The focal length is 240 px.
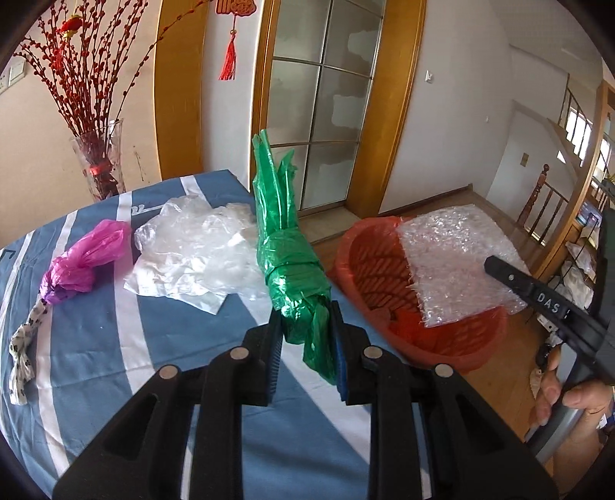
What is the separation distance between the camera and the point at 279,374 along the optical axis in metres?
0.17

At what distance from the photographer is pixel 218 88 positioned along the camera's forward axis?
62.9 cm

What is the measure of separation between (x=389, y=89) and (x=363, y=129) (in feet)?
1.21

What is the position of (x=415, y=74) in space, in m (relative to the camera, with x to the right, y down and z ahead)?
(0.698, -1.125, 1.067)

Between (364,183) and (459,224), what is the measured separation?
61.90 inches

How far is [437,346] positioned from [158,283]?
1.538 ft

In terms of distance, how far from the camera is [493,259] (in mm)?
171

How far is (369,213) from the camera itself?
1.73m

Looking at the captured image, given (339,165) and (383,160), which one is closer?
(383,160)

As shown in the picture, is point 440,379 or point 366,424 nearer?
point 440,379

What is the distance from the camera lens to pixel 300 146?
1.34 meters

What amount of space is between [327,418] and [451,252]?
183 millimetres

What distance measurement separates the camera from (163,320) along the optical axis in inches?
7.28

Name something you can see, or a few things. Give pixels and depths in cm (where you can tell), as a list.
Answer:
- glass vase (100, 169)
- bubble wrap (454, 254): 19.3 cm
- white paw-print bag (23, 354)
- clear plastic bag (196, 250)
- basket (365, 262): 41.6 cm
- knotted green plastic bag (288, 262): 11.0 cm

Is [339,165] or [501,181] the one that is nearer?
[339,165]

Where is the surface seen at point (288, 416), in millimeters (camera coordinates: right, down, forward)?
(-13, 121, 142)

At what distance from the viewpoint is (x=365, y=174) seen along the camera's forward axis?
5.348ft

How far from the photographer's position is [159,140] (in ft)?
2.00
